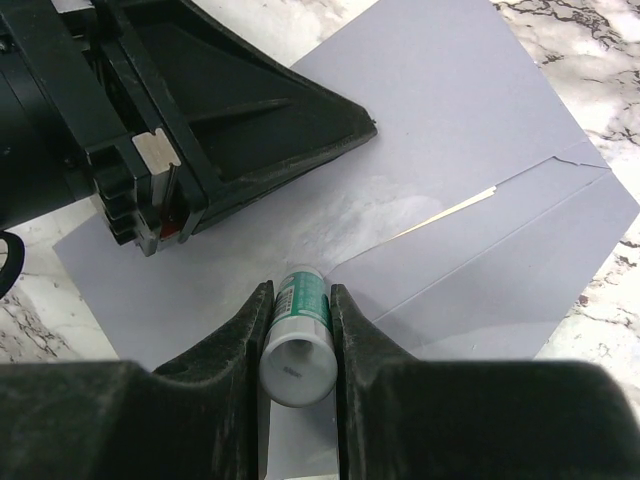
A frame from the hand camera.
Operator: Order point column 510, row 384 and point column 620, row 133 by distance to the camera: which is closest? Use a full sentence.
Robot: Comparing how far point column 510, row 384 and point column 620, row 133 are from the camera, the nearer is point column 510, row 384.
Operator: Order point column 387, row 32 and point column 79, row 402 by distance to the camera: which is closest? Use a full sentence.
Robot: Comparing how far point column 387, row 32 and point column 79, row 402 are from the camera, the nearer is point column 79, row 402.
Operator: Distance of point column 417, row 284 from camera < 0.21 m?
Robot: Yes.
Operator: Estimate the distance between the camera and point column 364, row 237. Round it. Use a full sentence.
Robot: Point column 364, row 237 sits 0.16 m from the camera.
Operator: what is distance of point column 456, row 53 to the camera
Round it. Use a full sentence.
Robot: The distance between the camera and point column 456, row 53 comes out to 0.16 m.
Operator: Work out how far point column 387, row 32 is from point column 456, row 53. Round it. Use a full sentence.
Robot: Measured point to point, point column 387, row 32 and point column 456, row 53 are 0.03 m apart.
